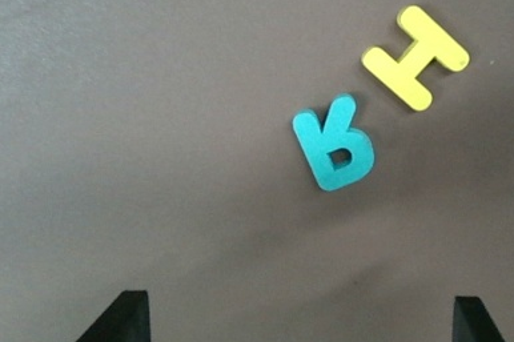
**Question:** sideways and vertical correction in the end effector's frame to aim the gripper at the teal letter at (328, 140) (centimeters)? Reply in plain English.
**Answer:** To line the gripper up with the teal letter at (328, 140) in its own frame, it should move 0.8 cm to the right and 5.3 cm up.

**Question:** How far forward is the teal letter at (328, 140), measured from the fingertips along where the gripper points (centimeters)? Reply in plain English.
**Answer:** The approach-axis offset between the TCP and the teal letter at (328, 140) is 4.1 cm.

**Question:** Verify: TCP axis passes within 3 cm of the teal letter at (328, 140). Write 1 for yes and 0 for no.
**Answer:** 0

